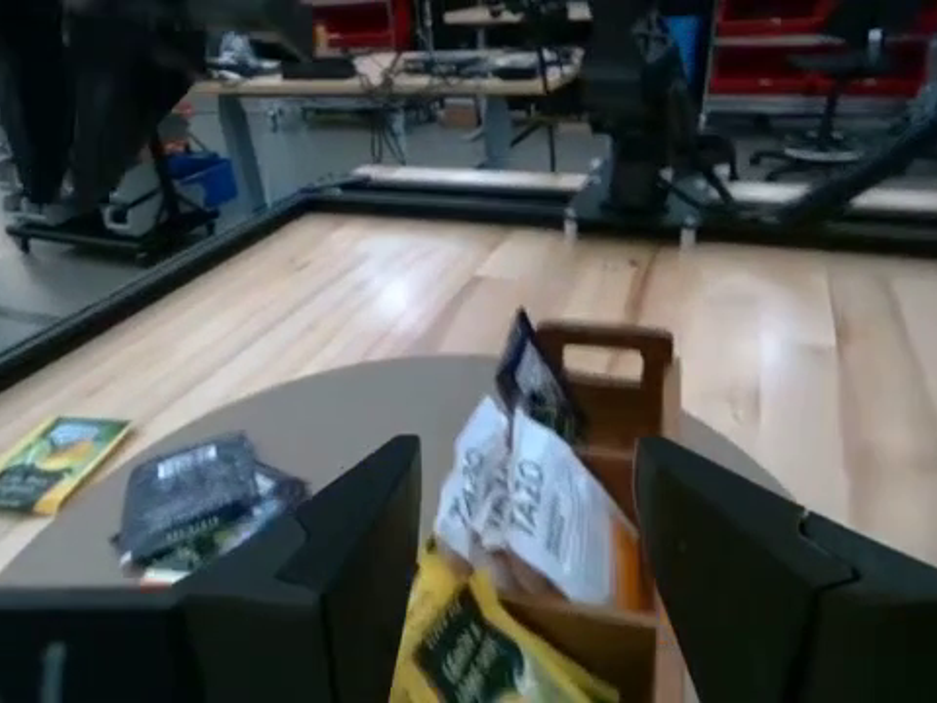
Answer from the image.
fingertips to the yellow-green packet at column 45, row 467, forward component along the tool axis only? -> 21.0 cm
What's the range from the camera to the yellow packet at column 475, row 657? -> 17.8 cm
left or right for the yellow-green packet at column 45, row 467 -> left
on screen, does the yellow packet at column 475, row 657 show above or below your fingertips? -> below
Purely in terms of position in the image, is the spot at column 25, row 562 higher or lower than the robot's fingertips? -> lower
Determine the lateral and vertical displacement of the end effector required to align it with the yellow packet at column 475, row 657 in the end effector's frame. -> left 1.0 cm; down 8.5 cm
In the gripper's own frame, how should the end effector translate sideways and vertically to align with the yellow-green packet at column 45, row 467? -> left 25.0 cm; down 12.2 cm
